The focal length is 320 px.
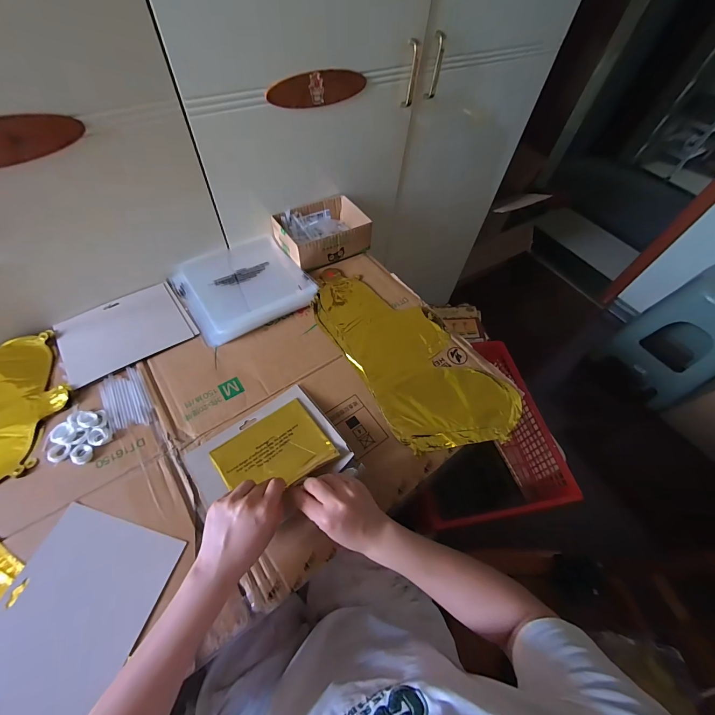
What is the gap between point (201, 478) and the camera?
44.6 cm

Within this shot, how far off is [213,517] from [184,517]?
103 millimetres

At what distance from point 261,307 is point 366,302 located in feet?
0.673

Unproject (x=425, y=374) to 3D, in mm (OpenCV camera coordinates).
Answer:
(122, 30, 570)

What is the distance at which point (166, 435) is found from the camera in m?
0.479

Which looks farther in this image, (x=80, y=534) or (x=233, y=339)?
(x=233, y=339)

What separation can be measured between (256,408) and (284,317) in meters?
0.191

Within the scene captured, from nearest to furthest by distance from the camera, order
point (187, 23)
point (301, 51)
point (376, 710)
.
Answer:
point (376, 710) → point (187, 23) → point (301, 51)

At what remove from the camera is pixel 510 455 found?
96.2 cm

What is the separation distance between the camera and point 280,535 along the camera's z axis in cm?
41.4

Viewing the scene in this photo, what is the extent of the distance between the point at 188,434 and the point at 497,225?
1.467 metres

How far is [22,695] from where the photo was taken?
328 mm

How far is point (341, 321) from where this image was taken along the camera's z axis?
0.618m

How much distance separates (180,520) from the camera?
0.420 meters

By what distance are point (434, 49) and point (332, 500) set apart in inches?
32.57

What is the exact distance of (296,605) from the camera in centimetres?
52.4

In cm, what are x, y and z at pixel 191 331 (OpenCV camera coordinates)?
(-30.4, -4.7, 58.4)

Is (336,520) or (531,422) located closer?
(336,520)

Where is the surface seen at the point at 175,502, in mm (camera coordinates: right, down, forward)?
(-246, 195, 432)

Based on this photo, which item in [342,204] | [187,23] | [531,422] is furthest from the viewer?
[531,422]

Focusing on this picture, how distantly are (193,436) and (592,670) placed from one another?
20.24 inches

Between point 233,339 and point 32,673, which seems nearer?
point 32,673

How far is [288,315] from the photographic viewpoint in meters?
0.618
